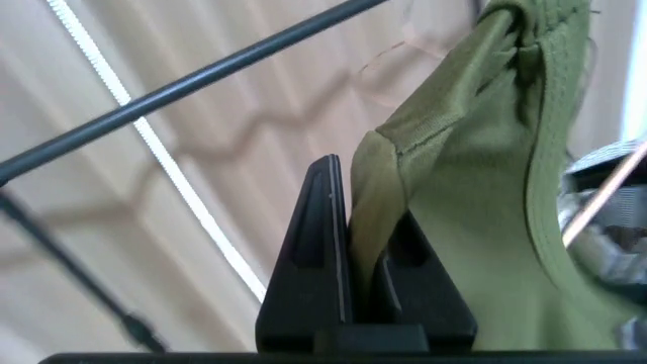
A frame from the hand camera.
**Question:** Is the surface at (84, 239) out past 30 cm from the camera?
**Answer:** yes

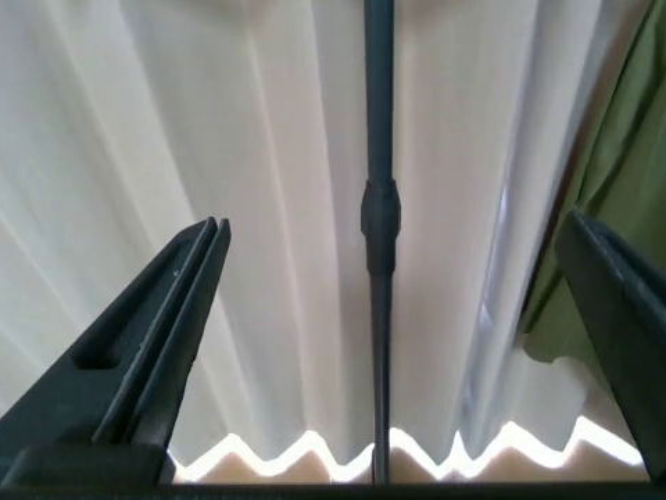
**Question:** Is the surface at (425, 343) out past 100 cm from the camera?
**Answer:** no

